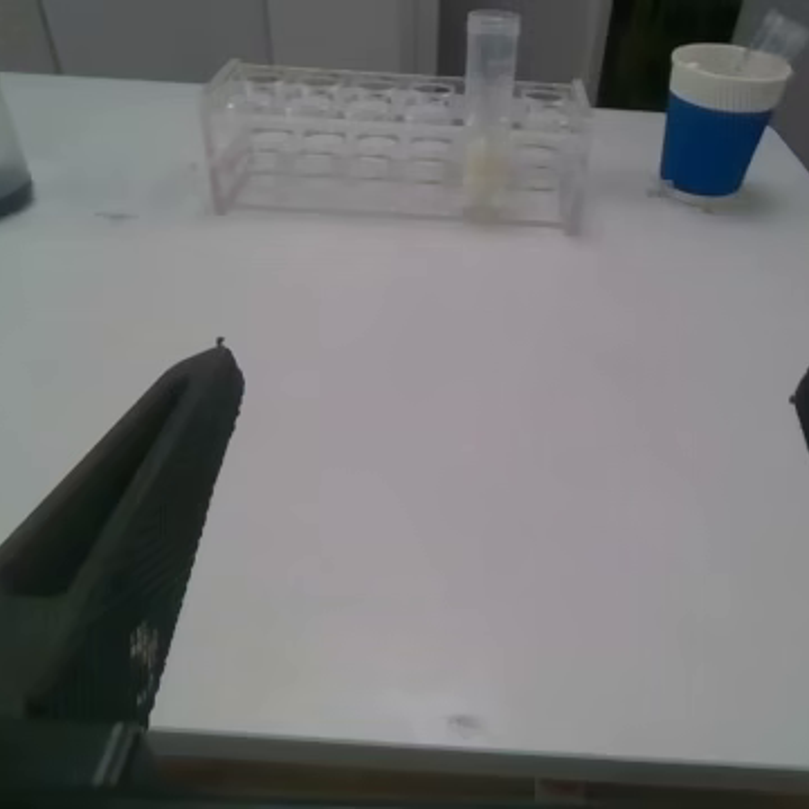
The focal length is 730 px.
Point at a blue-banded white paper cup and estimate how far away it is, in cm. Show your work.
Location: (724, 88)
Opposite edges: (717, 196), (733, 46)
Apparent size = sqrt((733 - 717)^2 + (196 - 46)^2) = 151 px
Real size ≈ 10.2 cm
Distance = focal length * real size / apparent size = 730 * 10.2 / 151 = 49.3 cm
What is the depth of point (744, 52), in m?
0.495
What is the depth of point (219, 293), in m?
0.406
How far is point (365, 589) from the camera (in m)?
0.264
